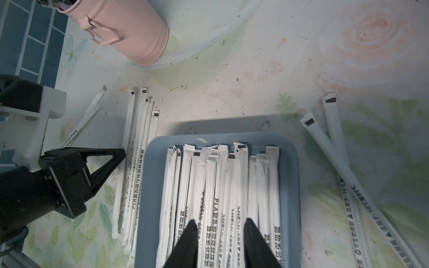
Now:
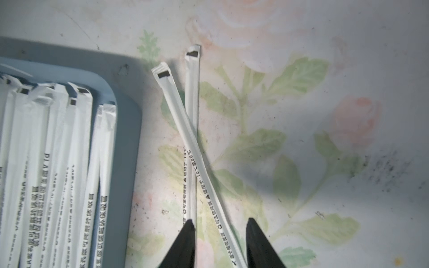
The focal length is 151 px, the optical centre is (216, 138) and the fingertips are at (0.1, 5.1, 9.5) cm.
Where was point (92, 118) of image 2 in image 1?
[248, 166]
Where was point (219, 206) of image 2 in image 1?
[404, 246]
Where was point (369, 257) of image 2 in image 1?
out of view
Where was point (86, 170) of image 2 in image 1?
[246, 211]
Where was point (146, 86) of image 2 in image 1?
[288, 134]
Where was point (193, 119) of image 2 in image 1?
[344, 154]
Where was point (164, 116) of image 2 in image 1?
[309, 157]
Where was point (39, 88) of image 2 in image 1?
[204, 150]
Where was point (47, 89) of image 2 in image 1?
[211, 150]
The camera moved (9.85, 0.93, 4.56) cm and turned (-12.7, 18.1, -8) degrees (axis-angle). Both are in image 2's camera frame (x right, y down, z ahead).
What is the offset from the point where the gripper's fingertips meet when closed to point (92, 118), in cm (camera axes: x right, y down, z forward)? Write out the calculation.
Match in image 1: (248, 166)
Lens distortion: small
Without the rotation = (248, 166) rotated by (12.7, -18.1, 8) degrees = (198, 133)
Disparity in x = 198 - 92 = 106 px
Pixels from centre = 198 - 216 = -18 px
Depth = (focal length * move right - pixels from centre * move ahead) / disparity = (151 * 9.85 - (-18) * 4.56) / 106 = (1487.35 - (-82.08)) / 106 = 1569.43 / 106 = 14.8 cm
Right of the camera = (x - centre x) * depth / focal length = (92 - 216) * 14.8 / 151 = -12.2 cm
Down from the camera = (y - centre y) * depth / focal length = (118 - 138) * 14.8 / 151 = -2.0 cm
Offset = (right, down, depth) - fingertips = (-12.2, -2.0, 14.8) - (0.1, 5.1, 9.5) = (-12.3, -7.1, 5.3) cm
Between the fingers? no
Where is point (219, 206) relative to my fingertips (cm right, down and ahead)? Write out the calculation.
Match in image 1: (404, 246)
Lens distortion: small
Without the rotation = (404, 246) rotated by (12.7, -18.1, 8) degrees = (294, 198)
Disparity in x = 294 - 219 = 75 px
Pixels from centre = 294 - 216 = 78 px
Depth = (focal length * move right - pixels from centre * move ahead) / disparity = (151 * 9.85 - 78 * 4.56) / 75 = (1487.35 - 355.68) / 75 = 1131.67 / 75 = 15.1 cm
Right of the camera: about 0.3 cm
Down from the camera: about 6.3 cm
Offset = (right, down, depth) - fingertips = (0.3, 6.3, 15.1) - (0.1, 5.1, 9.5) = (0.2, 1.2, 5.6) cm
Between the fingers? no
